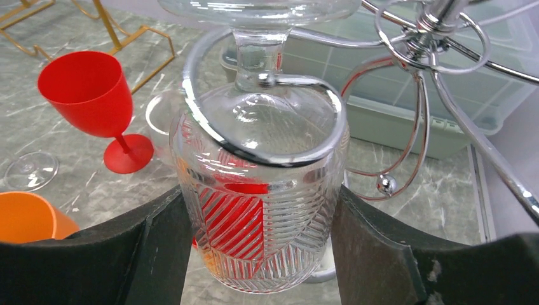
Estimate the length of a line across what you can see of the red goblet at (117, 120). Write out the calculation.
True size ≈ 18.1 cm
Edges: (60, 56), (151, 157)
Apparent size = sqrt((151 - 60)^2 + (157 - 56)^2) = 136 px
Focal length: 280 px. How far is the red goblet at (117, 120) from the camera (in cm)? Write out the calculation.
Distance = focal length * true size / apparent size = 280 * 18.1 / 136 = 37.3 cm
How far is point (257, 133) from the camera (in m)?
0.099
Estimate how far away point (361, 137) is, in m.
0.489
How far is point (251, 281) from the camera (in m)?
0.125
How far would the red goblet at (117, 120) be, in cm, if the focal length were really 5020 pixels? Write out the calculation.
Distance = focal length * true size / apparent size = 5020 * 18.1 / 136 = 668.1 cm
